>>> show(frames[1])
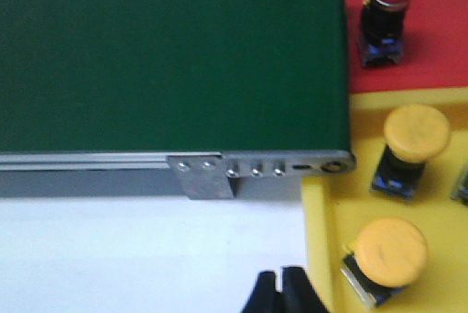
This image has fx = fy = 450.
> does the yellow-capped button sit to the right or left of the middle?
right
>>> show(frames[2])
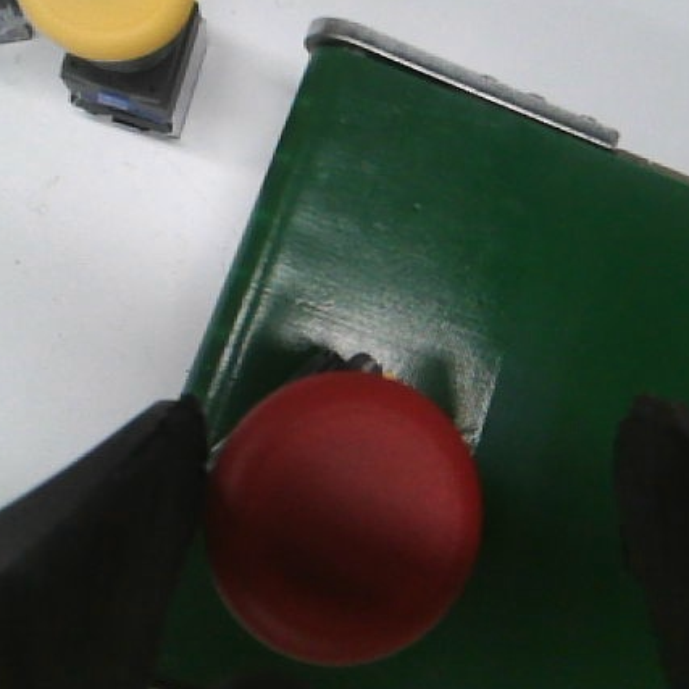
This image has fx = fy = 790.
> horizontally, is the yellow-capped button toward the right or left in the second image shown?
left
